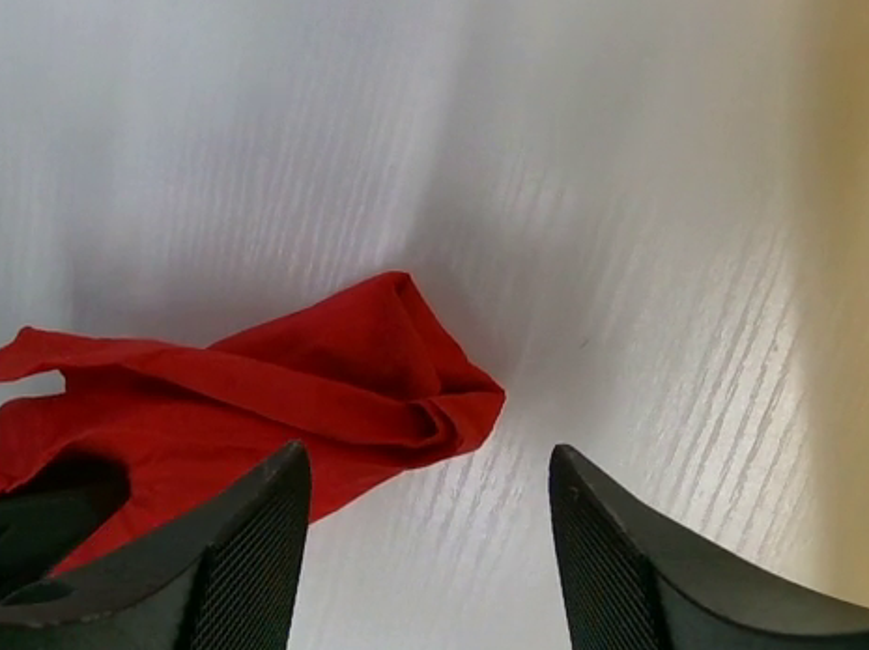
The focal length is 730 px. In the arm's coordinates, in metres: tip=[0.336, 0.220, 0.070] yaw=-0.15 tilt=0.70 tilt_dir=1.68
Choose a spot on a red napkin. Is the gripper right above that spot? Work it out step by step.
Red napkin: pixel (357, 376)
Spot straight below the gripper: (452, 427)
Gap right in the image: about -0.026 m
Gap up in the image: about 0.009 m
Image right, in the arm's axes = (cos(yaw), sin(yaw)) = (cos(-0.15), sin(-0.15)) = (0.989, -0.149)
Image up, in the arm's axes = (-sin(yaw), cos(yaw)) = (0.149, 0.989)
Move = gap right * image right + gap up * image up = -0.026 * (0.989, -0.149) + 0.009 * (0.149, 0.989) = (-0.024, 0.013) m
Goal = tip + move = (0.336, 0.220) + (-0.024, 0.013) = (0.312, 0.233) m
Distance to move = sqrt((-0.024)^2 + 0.013^2) = 0.027 m
Lined up (within 0.02 m)? 0.027 >= 0.02, so no
